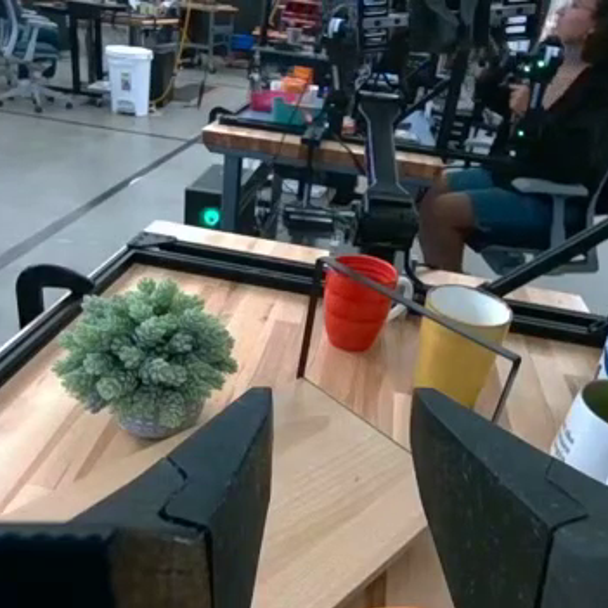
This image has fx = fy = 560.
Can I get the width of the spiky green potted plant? 14.2 centimetres
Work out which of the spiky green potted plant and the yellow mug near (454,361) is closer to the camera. The spiky green potted plant
